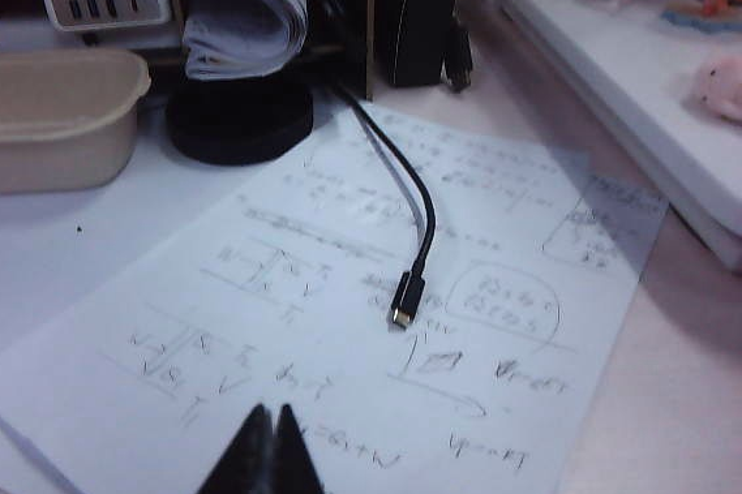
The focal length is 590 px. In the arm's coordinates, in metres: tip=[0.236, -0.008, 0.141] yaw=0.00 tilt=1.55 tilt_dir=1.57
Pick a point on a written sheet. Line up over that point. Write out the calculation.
Written sheet: at (338, 318)
Spot straight below the gripper: below the image
Offset right in the image ≈ 0.005 m
Offset up in the image ≈ 0.136 m
Image right, in the arm's axes = (cos(yaw), sin(yaw)) = (cos(0.00), sin(0.00)) = (1.000, 0.000)
Image up, in the arm's axes = (-sin(yaw), cos(yaw)) = (0.000, 1.000)
Move = offset right · image right + offset up · image up = 0.005 · (1.000, 0.000) + 0.136 · (0.000, 1.000) = (0.005, 0.136) m
New position = tip + move = (0.236, -0.008) + (0.005, 0.136) = (0.241, 0.128) m
Length of the move = √(0.005² + 0.136²) = 0.136 m
Lined up before moving (within 0.02 m)? 0.136 ≥ 0.02, so no
